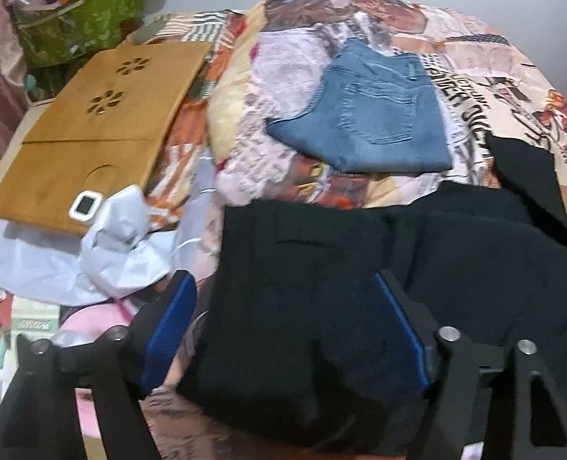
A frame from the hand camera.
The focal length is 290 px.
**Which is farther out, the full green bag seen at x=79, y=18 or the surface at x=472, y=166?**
The full green bag seen at x=79, y=18

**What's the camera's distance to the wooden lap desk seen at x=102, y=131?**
Approx. 39.6 cm

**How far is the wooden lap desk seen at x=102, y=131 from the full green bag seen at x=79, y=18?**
Approx. 96.7 cm

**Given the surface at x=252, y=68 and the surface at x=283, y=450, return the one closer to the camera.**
The surface at x=283, y=450

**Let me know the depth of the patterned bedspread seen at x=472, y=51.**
Approx. 47.9 cm

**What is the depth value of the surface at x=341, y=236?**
Approx. 24.9 cm

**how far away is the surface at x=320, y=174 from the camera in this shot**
Approx. 34.4 cm

